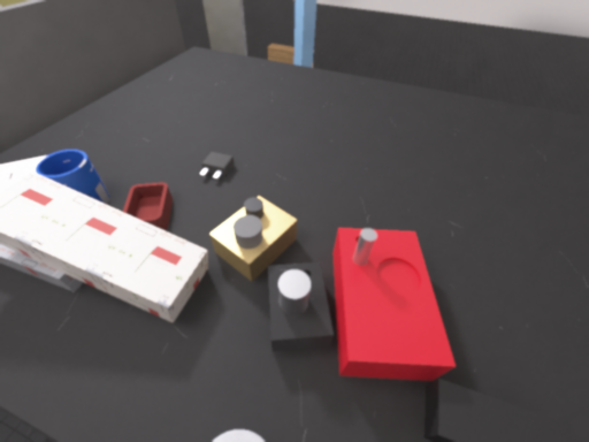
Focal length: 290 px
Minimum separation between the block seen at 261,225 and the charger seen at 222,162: 9.5cm
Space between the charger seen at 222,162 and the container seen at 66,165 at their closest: 12.8cm
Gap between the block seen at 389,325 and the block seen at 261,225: 5.0cm
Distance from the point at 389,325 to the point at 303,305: 7.6cm
